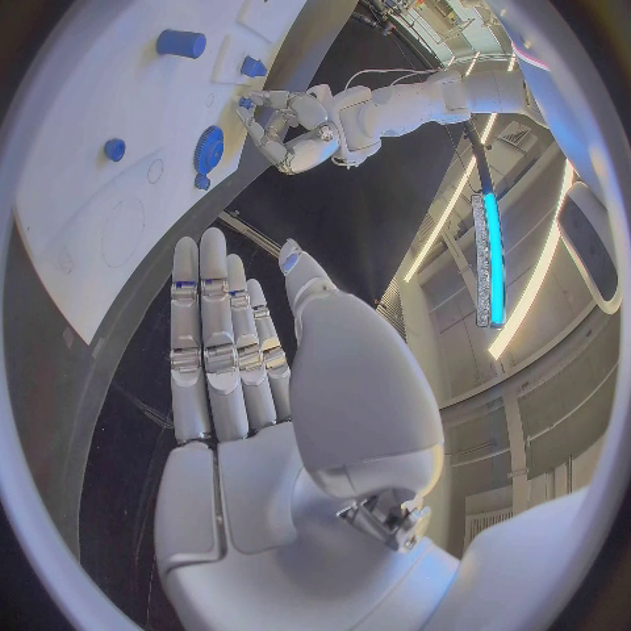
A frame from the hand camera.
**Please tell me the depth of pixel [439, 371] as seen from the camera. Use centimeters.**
About 198.2 cm

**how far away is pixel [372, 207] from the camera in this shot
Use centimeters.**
About 94.3 cm

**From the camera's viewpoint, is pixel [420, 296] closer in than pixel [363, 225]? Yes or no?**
No

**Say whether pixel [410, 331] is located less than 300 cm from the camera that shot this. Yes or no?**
Yes

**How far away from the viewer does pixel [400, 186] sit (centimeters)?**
About 86.3 cm

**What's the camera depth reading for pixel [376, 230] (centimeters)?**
About 103.0 cm

